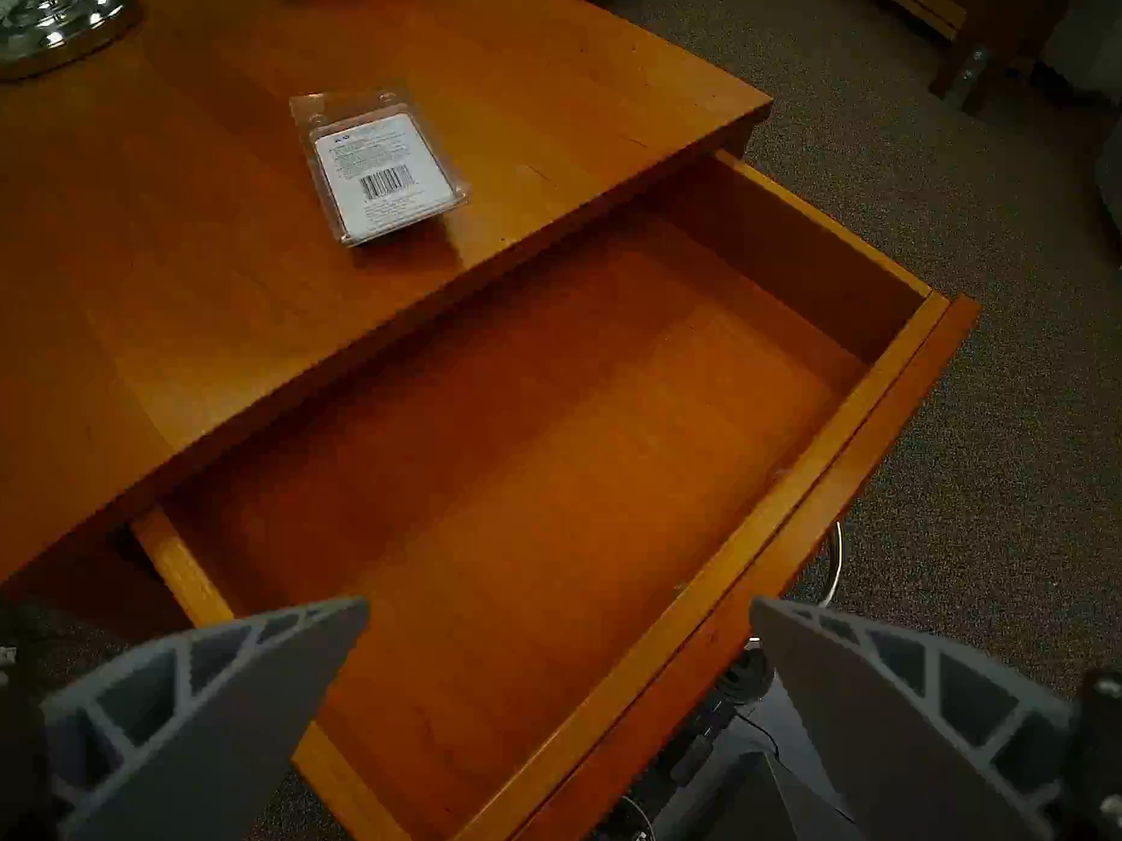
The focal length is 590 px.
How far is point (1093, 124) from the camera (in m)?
2.00
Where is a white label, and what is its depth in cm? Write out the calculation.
Location: (385, 176)
Endpoints: (332, 192), (432, 156)
Apparent span = √((432 - 332)² + (192 - 156)²) = 106 px
True span ≈ 5.7 cm
Distance = focal length × true span / apparent span = 590 × 5.7 / 106 = 31.7 cm
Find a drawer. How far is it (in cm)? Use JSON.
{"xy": [557, 488], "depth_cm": 35.3}
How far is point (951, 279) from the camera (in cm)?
129.5
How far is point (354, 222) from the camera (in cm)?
28.4
